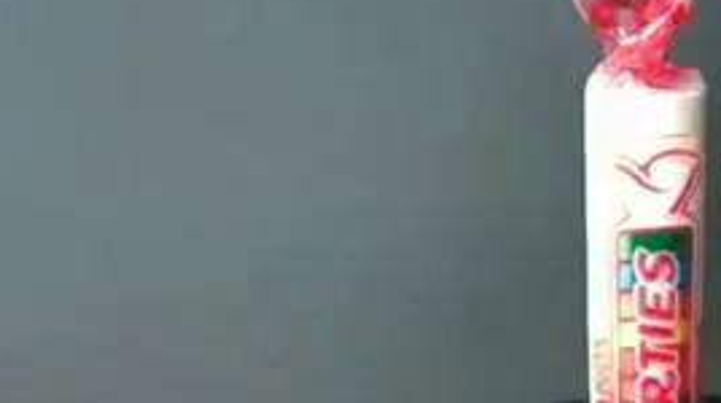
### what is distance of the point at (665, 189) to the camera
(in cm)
Approximately 8.1 cm

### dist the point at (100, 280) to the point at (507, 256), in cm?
Approximately 7.7 cm

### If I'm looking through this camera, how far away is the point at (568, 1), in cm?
Approximately 13.9 cm

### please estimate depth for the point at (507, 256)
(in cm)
Approximately 14.7 cm

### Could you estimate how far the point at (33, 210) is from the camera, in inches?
Approximately 7.0 in

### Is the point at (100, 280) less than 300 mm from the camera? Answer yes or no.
Yes

